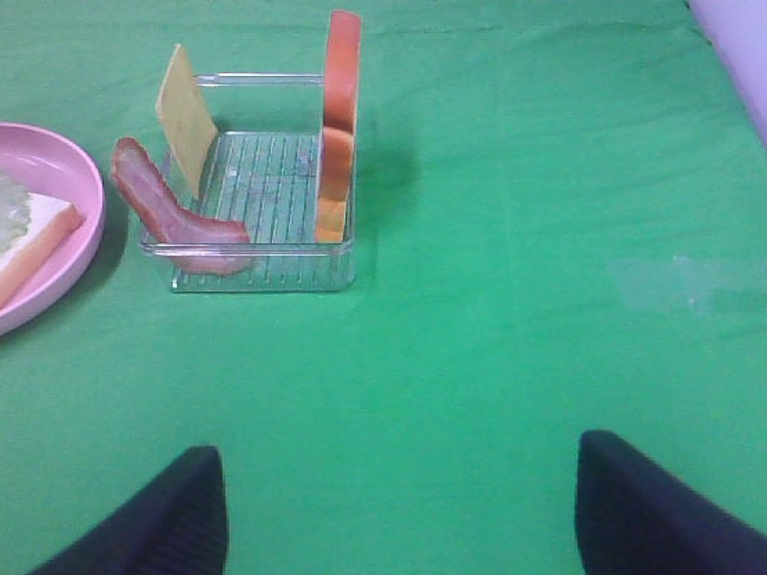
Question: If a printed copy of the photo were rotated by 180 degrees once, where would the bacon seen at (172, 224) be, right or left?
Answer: Right.

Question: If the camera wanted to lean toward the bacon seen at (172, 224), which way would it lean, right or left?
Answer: Left.

